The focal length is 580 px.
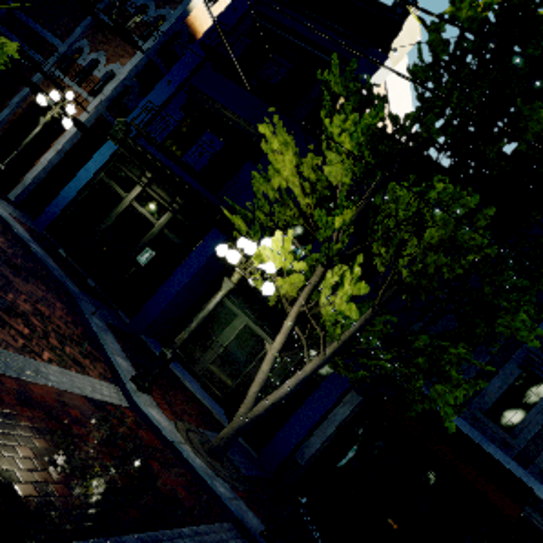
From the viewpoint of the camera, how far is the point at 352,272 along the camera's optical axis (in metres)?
9.43

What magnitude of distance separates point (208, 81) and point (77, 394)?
40.3 feet

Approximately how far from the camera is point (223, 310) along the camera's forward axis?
16099 mm

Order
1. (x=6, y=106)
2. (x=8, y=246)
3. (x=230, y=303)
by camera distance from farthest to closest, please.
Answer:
(x=6, y=106) → (x=230, y=303) → (x=8, y=246)

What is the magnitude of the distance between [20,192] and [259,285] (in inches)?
445

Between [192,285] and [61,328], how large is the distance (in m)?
5.40

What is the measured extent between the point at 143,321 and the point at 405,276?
7818 millimetres

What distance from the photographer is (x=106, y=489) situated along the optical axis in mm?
6371

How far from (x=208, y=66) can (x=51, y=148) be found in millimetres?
5755

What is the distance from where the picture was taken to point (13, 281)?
10.8m

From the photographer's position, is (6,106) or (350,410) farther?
(6,106)

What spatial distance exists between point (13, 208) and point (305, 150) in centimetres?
888

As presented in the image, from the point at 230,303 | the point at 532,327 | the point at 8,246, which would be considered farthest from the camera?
the point at 230,303

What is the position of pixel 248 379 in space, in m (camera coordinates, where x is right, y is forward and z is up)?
(-0.65, 14.99, -2.82)

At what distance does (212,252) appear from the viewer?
15.4 meters

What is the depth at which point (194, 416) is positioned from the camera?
12.2 metres

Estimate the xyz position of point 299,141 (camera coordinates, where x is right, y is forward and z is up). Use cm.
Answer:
(69, 1592, 348)

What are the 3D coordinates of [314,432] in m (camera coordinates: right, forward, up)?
(0.93, 13.46, -3.75)

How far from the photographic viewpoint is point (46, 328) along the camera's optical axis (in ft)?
32.3

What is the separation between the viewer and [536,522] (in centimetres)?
1162

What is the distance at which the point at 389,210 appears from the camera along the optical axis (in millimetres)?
11027

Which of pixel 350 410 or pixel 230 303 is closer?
pixel 350 410
